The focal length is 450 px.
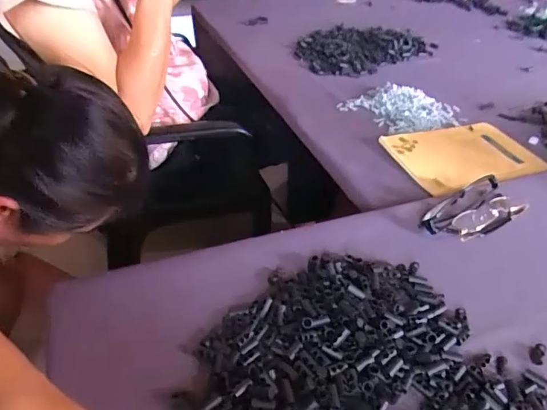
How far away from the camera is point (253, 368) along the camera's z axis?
0.362 m

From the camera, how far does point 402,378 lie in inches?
14.50

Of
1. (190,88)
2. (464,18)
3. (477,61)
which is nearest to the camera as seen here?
(190,88)

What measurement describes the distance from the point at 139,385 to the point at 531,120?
0.757 metres

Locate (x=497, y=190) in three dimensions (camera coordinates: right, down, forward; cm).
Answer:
(28.0, -1.8, 56.7)

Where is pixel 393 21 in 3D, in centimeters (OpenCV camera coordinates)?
(35.0, -53.8, 132.8)

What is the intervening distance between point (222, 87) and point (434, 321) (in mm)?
854

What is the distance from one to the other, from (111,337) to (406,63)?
83.2 centimetres

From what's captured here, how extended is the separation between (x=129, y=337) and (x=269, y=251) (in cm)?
15.8

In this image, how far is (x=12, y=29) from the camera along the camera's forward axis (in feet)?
1.908

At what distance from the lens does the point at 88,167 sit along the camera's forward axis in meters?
0.475

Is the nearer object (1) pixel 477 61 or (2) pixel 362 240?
(2) pixel 362 240

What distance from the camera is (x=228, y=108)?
36.13 inches

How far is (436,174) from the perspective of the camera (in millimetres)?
640

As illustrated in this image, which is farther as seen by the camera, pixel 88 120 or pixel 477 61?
pixel 477 61

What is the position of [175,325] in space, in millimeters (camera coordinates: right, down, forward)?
(-87, 108, 405)

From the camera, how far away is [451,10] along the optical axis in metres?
1.301

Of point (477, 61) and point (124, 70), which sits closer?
point (124, 70)

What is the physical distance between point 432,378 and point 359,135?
0.426 meters

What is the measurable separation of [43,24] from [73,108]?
178 mm

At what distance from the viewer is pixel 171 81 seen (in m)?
0.791

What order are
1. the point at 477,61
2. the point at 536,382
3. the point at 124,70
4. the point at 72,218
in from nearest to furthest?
the point at 536,382 → the point at 72,218 → the point at 124,70 → the point at 477,61

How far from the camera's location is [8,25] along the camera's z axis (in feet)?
1.902
